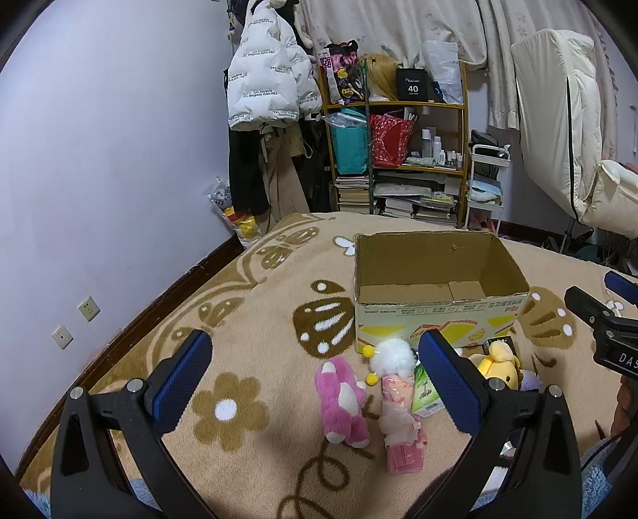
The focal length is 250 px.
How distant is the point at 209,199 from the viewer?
1.182 meters

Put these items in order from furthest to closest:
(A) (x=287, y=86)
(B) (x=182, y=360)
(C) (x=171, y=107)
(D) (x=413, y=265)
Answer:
(C) (x=171, y=107)
(A) (x=287, y=86)
(D) (x=413, y=265)
(B) (x=182, y=360)

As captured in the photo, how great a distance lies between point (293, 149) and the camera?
1173 mm

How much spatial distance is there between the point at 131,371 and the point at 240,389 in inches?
9.39

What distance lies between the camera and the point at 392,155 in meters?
1.066

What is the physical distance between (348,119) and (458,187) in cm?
64.1

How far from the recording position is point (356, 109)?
1003mm

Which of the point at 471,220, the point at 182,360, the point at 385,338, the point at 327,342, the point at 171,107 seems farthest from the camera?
the point at 471,220

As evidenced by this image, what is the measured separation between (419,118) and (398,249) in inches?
43.89

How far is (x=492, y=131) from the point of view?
94.8 centimetres

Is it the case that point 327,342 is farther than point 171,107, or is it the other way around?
point 171,107

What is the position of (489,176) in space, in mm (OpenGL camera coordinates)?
(949, 462, -1043)

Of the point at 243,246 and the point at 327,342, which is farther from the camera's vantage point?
the point at 243,246

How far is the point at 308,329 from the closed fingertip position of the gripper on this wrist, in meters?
0.259

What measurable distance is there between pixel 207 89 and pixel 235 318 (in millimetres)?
1288

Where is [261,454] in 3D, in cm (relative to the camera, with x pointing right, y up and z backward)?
(-6.5, -23.2, -22.2)

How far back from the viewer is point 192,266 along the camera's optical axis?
1.244 m

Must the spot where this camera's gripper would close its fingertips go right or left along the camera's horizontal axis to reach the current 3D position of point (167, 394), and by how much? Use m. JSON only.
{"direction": "left", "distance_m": 0.049}

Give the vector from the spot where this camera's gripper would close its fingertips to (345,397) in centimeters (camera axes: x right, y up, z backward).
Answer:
(3.3, -11.5, -11.0)

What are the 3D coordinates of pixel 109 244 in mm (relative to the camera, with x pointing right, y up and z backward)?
(-915, 70, -808)

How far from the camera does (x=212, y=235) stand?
4.315ft

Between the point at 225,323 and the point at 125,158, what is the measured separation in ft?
3.173

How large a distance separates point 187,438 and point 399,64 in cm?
147.6

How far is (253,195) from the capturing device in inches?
46.71

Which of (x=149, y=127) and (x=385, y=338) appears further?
(x=149, y=127)

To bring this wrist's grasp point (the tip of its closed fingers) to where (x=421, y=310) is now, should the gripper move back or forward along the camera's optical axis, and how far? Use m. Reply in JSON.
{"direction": "forward", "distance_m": 0.128}

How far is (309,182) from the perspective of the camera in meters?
1.318
